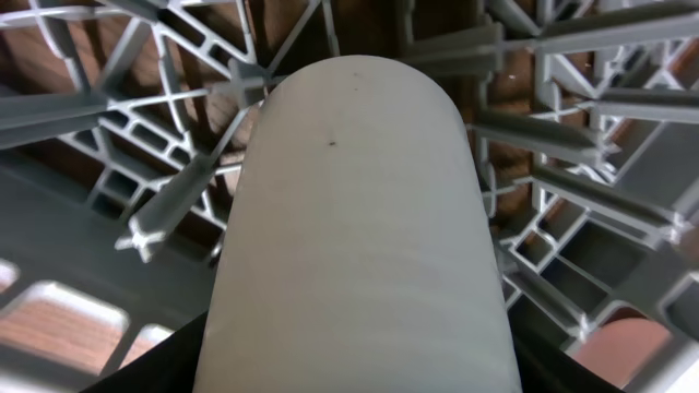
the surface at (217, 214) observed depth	18.4 cm
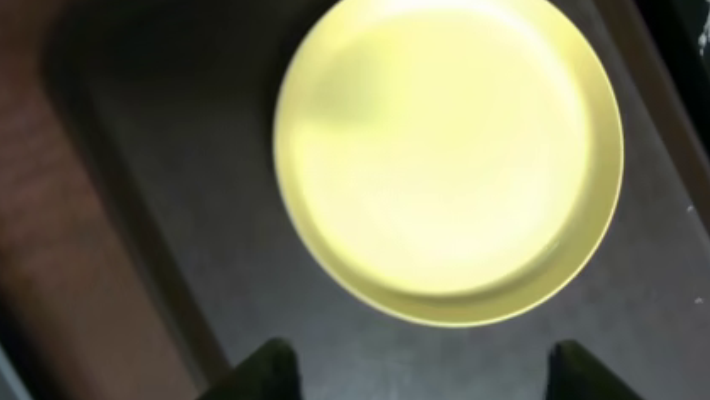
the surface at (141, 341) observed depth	27.8 cm
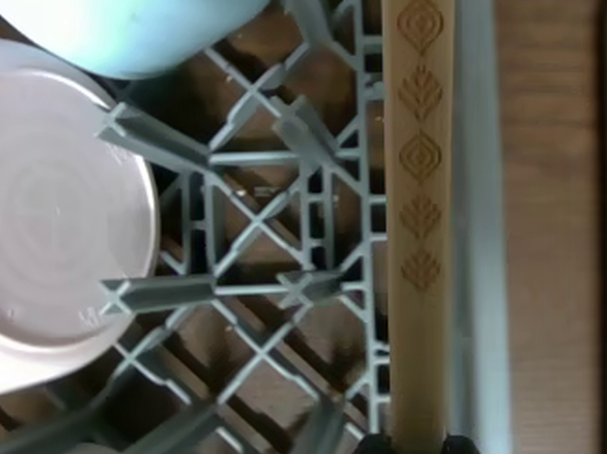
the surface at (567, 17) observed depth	25.8 cm
